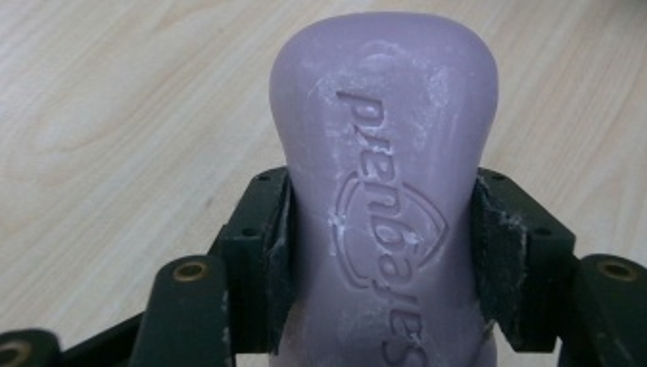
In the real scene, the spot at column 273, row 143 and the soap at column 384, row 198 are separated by 10.0 centimeters, point to point.
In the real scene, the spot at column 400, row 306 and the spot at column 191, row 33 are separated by 15.9 centimeters, point to point.
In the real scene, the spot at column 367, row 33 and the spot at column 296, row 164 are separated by 2.9 centimeters, point to point.
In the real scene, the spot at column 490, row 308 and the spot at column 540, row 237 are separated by 2.1 centimeters, point to point.
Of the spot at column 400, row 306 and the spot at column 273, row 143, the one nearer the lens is the spot at column 400, row 306.
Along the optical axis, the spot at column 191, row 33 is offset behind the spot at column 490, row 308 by 10.6 centimeters.
